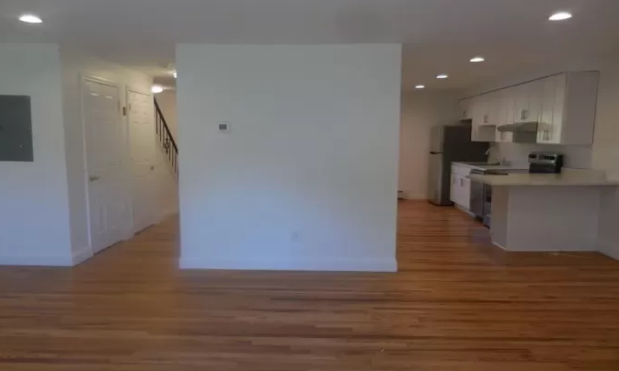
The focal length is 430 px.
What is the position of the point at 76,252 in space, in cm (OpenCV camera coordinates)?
(-253, 73, 470)

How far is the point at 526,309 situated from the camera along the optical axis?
138 inches

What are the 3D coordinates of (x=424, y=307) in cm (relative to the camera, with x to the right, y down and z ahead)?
(94, 100, 355)

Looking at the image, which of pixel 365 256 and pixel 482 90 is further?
pixel 482 90

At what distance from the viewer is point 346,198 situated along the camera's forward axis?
4391mm

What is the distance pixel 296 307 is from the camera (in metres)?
3.55

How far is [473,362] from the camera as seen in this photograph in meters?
2.71

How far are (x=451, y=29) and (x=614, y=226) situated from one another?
318 cm

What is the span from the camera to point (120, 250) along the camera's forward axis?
526cm

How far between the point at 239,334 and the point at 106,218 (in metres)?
3.05

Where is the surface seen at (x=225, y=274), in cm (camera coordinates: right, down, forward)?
(-85, 90, 437)

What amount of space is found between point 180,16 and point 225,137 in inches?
54.8

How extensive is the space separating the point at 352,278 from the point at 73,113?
3.40 m

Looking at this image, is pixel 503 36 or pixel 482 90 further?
pixel 482 90

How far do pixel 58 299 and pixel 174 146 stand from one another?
4.59 m

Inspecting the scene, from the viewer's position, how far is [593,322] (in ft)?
10.7

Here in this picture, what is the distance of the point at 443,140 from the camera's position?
838 cm

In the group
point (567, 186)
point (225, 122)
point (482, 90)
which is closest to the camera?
point (225, 122)

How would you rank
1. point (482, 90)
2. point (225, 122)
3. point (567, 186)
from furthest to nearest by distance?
point (482, 90)
point (567, 186)
point (225, 122)

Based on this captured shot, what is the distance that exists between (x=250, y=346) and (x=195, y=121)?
2340 mm

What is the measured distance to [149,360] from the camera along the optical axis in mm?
2738

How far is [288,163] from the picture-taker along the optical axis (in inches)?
172

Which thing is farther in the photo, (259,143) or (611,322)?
(259,143)
